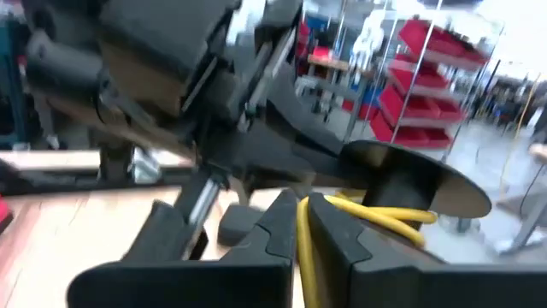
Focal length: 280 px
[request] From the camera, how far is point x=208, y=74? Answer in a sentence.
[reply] It's roughly 13.1 centimetres from the lens.
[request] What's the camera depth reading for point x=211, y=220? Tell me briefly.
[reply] 50.9 centimetres or so.
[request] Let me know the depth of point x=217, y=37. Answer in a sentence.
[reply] It's about 11.0 centimetres away.
